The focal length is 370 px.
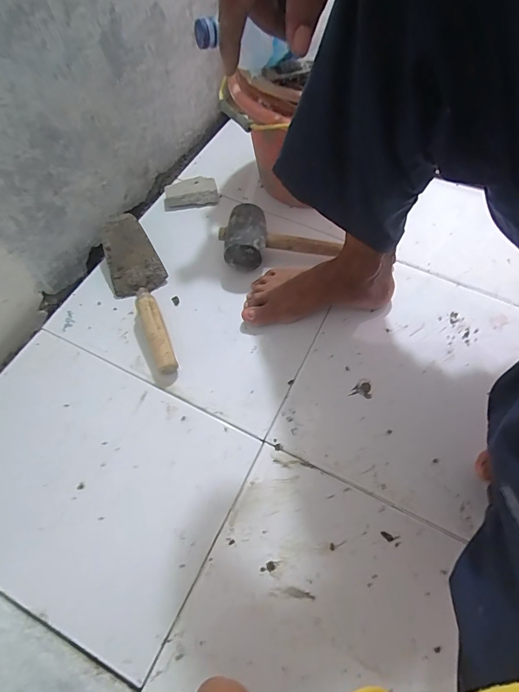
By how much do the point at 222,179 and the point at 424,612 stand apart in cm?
82.8

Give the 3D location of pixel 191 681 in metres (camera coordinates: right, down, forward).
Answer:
(-0.073, 0.361, 0.398)

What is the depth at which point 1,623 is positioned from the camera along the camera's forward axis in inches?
14.94

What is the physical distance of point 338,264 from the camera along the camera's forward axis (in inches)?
21.51

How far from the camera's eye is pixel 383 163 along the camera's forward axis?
394 millimetres

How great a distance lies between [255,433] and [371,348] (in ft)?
0.76

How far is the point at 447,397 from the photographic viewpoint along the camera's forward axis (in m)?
0.55

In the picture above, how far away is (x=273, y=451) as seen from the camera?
1.682ft

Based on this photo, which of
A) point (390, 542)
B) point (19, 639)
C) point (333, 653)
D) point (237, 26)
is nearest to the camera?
point (237, 26)

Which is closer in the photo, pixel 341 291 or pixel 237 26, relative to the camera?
pixel 237 26

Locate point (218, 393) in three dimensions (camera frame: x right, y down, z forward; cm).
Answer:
(-6.1, 7.0, 55.1)

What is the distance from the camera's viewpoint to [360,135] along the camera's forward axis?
384mm

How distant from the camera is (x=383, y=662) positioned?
1.342 feet

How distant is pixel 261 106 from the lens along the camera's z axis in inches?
22.27

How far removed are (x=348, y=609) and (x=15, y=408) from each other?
51.1 centimetres

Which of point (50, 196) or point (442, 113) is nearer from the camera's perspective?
point (442, 113)

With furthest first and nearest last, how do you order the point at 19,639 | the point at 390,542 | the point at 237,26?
the point at 390,542 > the point at 19,639 > the point at 237,26

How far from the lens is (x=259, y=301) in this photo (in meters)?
0.59

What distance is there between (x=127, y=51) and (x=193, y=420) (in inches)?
23.02

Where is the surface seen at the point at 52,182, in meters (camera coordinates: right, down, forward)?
(-0.310, -0.245, 0.553)

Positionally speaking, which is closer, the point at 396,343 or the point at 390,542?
the point at 390,542

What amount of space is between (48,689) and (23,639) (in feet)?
0.24

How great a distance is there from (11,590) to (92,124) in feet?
2.14
